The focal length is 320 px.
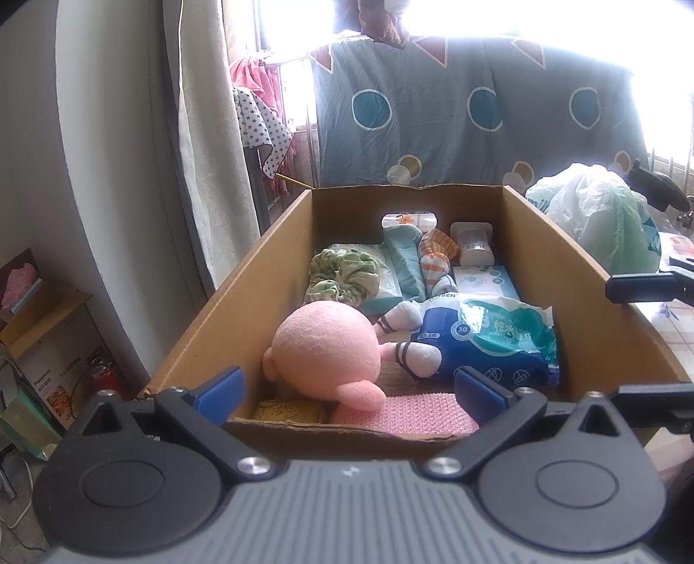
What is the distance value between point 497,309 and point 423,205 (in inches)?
8.10

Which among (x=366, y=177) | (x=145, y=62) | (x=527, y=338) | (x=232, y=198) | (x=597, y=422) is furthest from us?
(x=366, y=177)

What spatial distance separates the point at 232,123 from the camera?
75.5 centimetres

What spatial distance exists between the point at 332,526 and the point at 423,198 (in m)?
0.418

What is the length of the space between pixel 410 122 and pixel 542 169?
2.283ft

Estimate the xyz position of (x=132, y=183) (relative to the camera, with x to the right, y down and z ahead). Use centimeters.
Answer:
(-50.1, -24.9, 56.0)

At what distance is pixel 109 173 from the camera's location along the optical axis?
1.621 feet

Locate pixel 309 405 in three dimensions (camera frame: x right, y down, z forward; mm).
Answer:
(-30, 71, 196)

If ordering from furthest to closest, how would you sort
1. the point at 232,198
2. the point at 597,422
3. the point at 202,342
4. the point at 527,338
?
the point at 232,198 → the point at 527,338 → the point at 202,342 → the point at 597,422

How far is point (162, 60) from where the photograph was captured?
50.3 cm

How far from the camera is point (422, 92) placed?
4.364 ft

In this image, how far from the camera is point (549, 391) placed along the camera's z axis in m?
0.225

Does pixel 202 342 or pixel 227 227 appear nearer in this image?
pixel 202 342

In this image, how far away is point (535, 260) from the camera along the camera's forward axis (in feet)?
0.979

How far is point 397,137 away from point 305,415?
160.0 centimetres

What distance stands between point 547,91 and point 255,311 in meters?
1.596

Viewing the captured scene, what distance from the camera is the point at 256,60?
1.377 meters

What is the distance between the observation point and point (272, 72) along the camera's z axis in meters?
1.449

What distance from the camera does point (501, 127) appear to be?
1254 millimetres

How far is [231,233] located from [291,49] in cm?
128.9

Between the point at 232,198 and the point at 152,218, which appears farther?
the point at 232,198

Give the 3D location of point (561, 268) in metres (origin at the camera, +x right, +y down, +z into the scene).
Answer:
(0.181, -0.023, 0.243)

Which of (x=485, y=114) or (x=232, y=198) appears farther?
(x=485, y=114)
